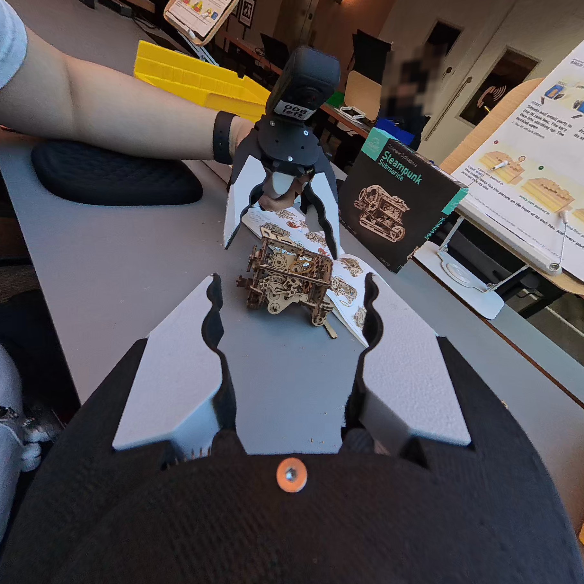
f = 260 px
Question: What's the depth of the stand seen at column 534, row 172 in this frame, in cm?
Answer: 43.3

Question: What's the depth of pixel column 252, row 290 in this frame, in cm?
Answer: 26.1

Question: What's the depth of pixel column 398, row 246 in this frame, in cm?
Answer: 46.1

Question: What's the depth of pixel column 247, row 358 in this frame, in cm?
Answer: 24.8

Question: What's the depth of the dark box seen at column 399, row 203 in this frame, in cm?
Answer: 44.3

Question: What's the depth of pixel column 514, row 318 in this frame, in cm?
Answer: 56.3

